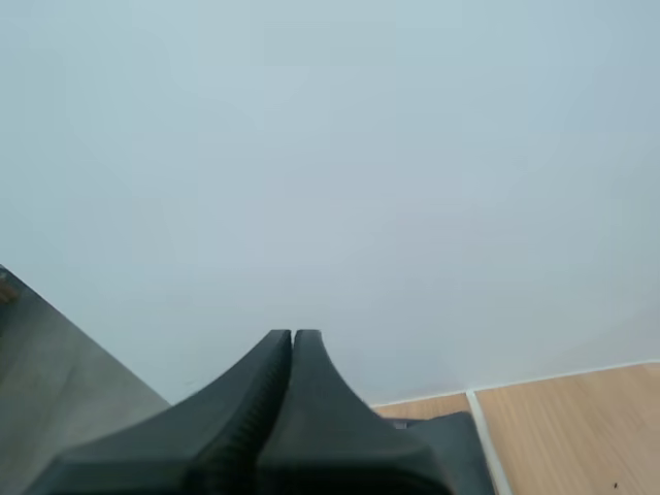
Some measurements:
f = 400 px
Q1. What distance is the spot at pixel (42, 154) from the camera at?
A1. Somewhere near 23.0 cm.

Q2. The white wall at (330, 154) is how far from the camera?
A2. 24.5 cm or so.

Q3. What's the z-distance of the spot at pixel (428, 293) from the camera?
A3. 33.9 cm or so.

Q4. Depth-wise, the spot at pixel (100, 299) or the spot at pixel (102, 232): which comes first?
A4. That's the spot at pixel (102, 232).

